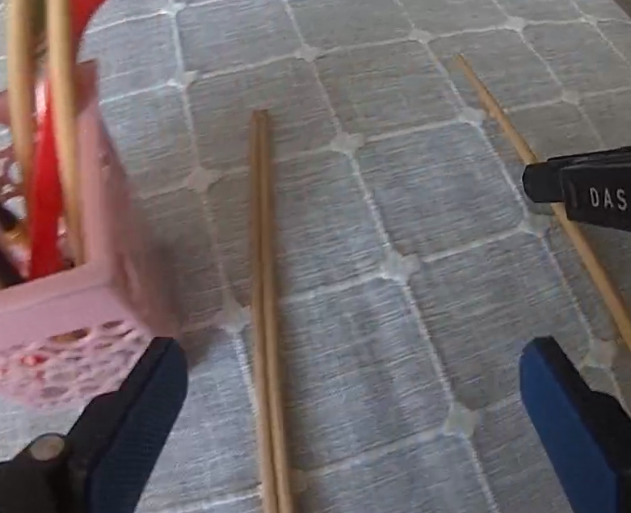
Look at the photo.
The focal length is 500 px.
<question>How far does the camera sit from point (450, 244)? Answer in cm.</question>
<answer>21.5 centimeters</answer>
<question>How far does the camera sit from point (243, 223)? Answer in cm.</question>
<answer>21.8 centimeters</answer>
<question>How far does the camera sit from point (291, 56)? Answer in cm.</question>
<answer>26.5 centimeters</answer>
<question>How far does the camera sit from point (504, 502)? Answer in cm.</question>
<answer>16.4 centimeters</answer>
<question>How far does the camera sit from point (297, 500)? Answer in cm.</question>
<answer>16.6 centimeters</answer>
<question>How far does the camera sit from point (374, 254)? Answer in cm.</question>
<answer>21.2 centimeters</answer>
